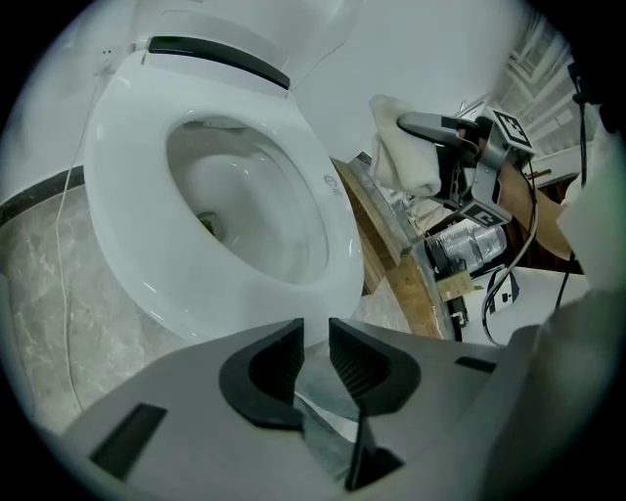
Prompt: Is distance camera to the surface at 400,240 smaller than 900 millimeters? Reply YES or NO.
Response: NO

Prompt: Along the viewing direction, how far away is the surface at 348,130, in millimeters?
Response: 871 millimeters

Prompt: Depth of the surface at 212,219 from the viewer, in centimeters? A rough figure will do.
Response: 37 centimeters

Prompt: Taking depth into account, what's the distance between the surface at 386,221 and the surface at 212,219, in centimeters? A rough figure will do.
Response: 129 centimeters

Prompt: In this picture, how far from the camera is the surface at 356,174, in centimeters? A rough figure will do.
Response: 127 centimeters

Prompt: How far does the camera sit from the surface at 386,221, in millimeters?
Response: 1238 millimeters

